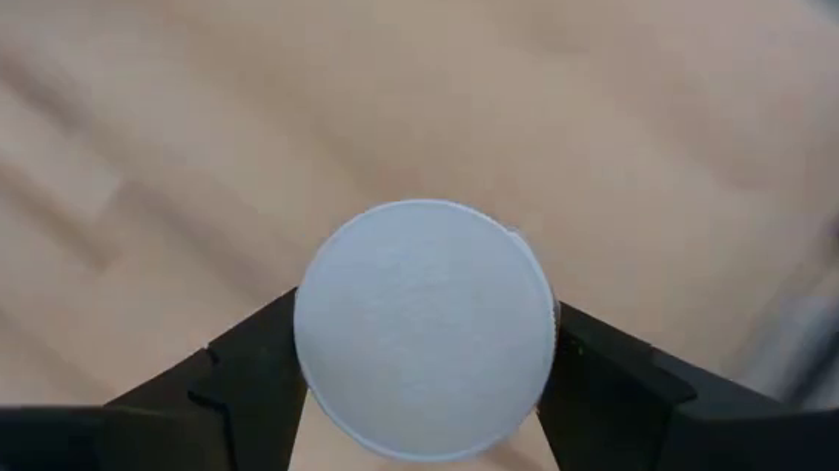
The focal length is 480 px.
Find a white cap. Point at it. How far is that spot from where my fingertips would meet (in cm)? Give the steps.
Where the fingertips would meet: pixel (420, 305), depth ~ 10.9 cm
White cap: pixel (424, 308), depth ~ 8.5 cm
Forward = object depth - fingertip depth = 8.5 - 10.9 = -2.4 cm
Right of the fingertips ~ -0.2 cm
Down from the fingertips ~ -0.3 cm
Straight-line distance = sqrt(forward**2 + right**2 + down**2) = sqrt((-2.4)**2 + (-0.2)**2 + (-0.3)**2) = 2.4 cm
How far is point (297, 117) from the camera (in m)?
0.198
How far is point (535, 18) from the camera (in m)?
0.195
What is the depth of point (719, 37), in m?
0.192
